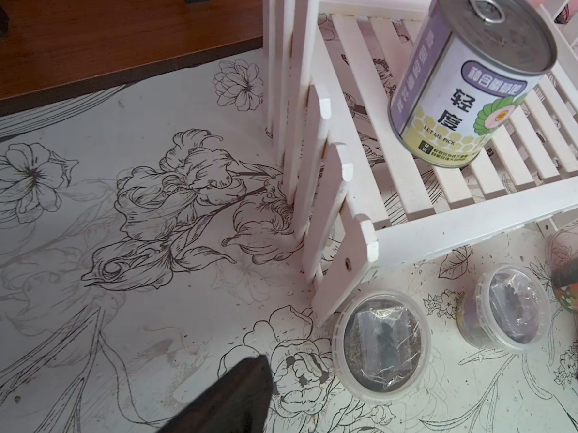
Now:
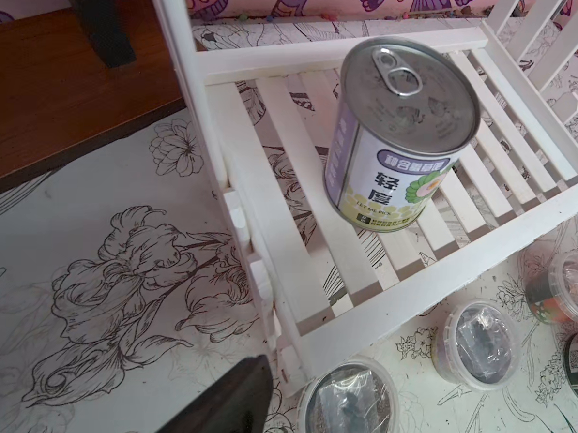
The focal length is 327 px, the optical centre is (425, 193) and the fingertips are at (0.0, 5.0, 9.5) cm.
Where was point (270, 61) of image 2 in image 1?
out of view
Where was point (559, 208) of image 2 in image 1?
out of view
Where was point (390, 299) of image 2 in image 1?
[446, 221]
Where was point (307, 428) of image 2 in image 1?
[344, 346]
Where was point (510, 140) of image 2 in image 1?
[560, 117]
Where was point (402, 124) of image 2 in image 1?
[487, 43]
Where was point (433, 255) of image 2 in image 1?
[483, 197]
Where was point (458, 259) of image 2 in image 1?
[507, 203]
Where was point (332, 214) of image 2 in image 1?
[394, 142]
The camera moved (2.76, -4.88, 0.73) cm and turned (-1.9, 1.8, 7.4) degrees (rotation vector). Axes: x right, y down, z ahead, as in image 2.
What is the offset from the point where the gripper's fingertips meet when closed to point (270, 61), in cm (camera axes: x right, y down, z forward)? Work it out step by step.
Same point in image 1: out of view, so can't triangulate
Depth by eye ~ 23.8 cm
Right of the camera ~ -11.2 cm
Down from the camera ~ -9.0 cm
From the fingertips = (right, down, depth) - fingertips = (-11.2, -9.0, 23.8) - (0.0, 5.0, 9.5) = (-11.2, -14.0, 14.3) cm
Between the fingers? no
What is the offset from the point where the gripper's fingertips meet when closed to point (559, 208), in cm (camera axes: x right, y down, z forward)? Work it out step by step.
Same point in image 1: out of view, so can't triangulate
Depth by eye ~ 26.6 cm
Right of the camera = (x - centre x) * depth / focal length = (559 - 425) * 26.6 / 327 = 10.9 cm
Down from the camera = (y - centre y) * depth / focal length = (208 - 193) * 26.6 / 327 = 1.2 cm
From the fingertips = (right, down, depth) - fingertips = (10.9, 1.2, 26.6) - (0.0, 5.0, 9.5) = (10.9, -3.8, 17.1) cm
Between the fingers? no
